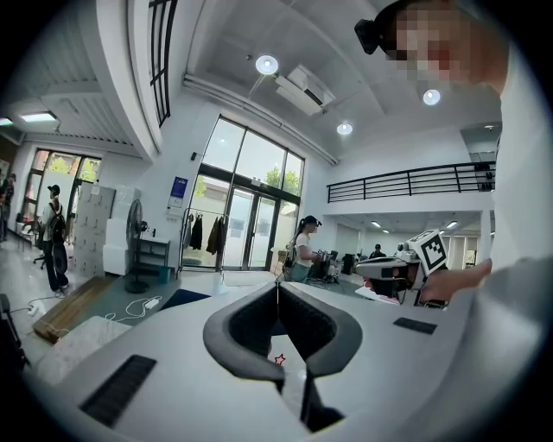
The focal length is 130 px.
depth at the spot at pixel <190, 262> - 3.5m
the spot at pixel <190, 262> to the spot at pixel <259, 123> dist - 5.5m
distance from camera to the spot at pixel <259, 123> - 4.4m
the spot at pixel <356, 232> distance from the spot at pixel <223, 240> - 8.3m
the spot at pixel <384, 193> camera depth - 4.5m
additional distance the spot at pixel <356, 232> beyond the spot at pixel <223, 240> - 4.5m
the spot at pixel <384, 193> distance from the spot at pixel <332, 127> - 4.0m
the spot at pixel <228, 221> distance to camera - 4.1m
